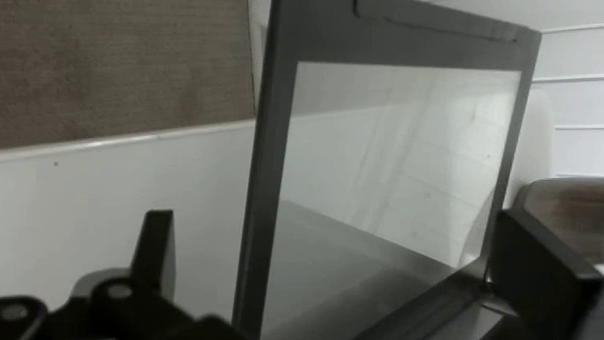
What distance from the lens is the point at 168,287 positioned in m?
0.13

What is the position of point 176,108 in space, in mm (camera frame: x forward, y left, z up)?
(1206, 261, 128)

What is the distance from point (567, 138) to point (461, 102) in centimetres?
82.1

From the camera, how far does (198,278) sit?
0.24 m

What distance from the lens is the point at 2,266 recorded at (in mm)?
166

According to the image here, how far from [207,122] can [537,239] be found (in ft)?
3.86

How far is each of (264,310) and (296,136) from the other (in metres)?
0.06

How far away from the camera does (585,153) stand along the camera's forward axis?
104.5 cm

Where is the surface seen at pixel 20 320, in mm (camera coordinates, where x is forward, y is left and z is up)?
(99, 50, -27)

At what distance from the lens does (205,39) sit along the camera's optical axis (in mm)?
1251

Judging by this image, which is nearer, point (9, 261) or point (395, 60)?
point (9, 261)

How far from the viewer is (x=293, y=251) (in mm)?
212

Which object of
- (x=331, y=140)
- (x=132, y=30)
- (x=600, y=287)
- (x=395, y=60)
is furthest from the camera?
(x=132, y=30)

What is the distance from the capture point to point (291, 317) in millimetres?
223

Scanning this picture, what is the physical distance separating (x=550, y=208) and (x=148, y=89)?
0.80m

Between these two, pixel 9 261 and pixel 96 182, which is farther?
pixel 96 182

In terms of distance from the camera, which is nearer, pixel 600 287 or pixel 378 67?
pixel 600 287

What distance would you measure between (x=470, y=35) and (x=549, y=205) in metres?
0.32

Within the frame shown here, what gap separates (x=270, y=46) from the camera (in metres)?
0.18

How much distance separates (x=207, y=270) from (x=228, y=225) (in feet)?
0.07

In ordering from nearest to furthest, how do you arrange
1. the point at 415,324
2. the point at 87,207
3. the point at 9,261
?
the point at 9,261 → the point at 87,207 → the point at 415,324

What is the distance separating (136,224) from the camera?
0.21 meters

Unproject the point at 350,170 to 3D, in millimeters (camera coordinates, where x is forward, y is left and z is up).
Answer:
(237, -18, 0)
